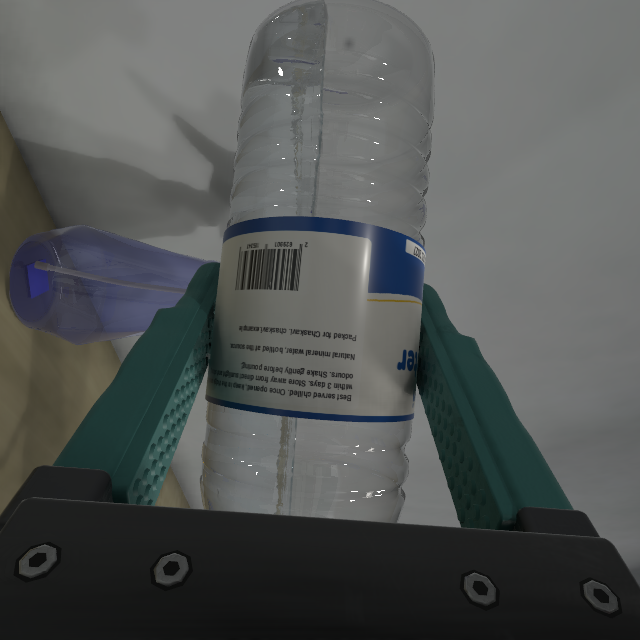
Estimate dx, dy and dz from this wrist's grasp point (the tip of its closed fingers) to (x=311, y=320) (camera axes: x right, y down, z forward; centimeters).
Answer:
(-0.1, 1.0, -5.8)

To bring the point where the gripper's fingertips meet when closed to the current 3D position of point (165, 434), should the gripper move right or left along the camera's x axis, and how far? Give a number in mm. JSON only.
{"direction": "left", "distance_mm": 31}

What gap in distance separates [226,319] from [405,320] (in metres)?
0.048

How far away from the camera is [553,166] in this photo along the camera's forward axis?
1.047ft

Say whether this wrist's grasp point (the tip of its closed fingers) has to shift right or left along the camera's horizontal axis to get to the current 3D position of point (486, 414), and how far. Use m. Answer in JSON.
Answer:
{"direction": "right", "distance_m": 0.038}

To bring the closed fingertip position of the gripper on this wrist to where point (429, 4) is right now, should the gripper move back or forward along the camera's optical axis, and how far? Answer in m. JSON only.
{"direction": "forward", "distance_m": 0.076}

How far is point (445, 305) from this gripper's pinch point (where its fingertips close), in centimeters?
30.0

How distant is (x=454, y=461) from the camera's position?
0.334 ft

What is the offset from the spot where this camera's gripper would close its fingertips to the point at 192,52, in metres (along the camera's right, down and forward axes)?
(-0.073, -0.146, 0.097)

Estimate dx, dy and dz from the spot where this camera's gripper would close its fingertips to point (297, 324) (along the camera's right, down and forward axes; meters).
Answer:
(-0.004, 0.011, -0.058)

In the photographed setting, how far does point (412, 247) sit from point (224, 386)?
63 millimetres

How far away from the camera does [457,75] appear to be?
272 millimetres

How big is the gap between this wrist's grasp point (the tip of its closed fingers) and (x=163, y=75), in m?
0.199

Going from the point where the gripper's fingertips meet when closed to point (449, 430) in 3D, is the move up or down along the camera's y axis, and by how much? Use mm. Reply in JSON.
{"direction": "down", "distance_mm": 35}

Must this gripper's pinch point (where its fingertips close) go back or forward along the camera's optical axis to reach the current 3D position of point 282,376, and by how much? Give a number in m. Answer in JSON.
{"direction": "back", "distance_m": 0.058}

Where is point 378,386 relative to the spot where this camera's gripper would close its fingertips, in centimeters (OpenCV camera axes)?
(1.6, 2.6, -5.4)

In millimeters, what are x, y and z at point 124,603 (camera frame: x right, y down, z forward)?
(-21, 31, 49)

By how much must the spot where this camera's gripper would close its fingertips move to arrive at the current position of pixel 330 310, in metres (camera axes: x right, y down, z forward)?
(0.004, 0.007, -0.057)

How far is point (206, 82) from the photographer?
0.278 metres

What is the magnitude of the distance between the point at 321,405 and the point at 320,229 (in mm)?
43
